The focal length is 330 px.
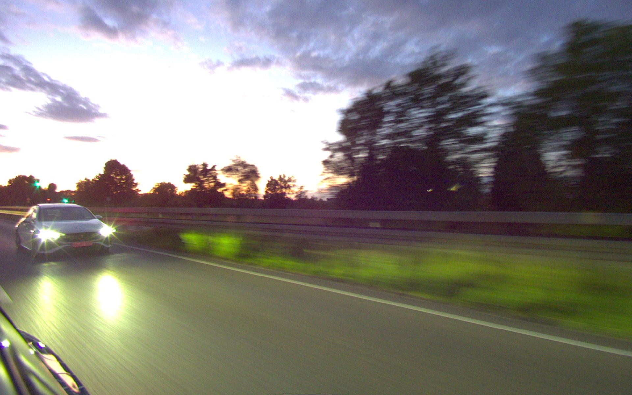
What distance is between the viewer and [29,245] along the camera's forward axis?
9.83m

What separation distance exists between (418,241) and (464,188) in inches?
646

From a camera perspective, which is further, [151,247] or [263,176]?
[263,176]

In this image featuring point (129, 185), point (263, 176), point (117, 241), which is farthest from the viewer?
point (129, 185)

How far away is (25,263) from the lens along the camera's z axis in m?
8.17

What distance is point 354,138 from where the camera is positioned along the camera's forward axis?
75.0ft

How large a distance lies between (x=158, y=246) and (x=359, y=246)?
6.51m

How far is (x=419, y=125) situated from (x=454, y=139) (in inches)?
103

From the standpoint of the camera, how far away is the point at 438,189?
67.3 feet

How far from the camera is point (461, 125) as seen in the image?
22.5m

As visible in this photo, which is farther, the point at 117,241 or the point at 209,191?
the point at 209,191

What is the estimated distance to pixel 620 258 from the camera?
197 inches

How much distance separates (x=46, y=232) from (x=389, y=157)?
62.3 ft

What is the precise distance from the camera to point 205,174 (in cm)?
3775

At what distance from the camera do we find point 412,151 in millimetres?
20570

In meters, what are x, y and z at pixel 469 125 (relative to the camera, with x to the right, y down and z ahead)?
(9.10, -3.92, 18.83)

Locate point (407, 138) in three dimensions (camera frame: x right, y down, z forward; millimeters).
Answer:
(5916, -3437, 20170)

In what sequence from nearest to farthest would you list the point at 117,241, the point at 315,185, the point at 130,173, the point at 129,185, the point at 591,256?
the point at 591,256
the point at 117,241
the point at 315,185
the point at 129,185
the point at 130,173

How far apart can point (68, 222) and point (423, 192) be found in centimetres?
1824

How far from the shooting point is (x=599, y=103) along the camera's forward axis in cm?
1495

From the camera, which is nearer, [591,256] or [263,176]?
[591,256]

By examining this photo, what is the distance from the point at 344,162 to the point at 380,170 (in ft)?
8.95

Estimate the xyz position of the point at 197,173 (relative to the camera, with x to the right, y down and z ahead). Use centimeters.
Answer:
(-1303, -253, 3778)
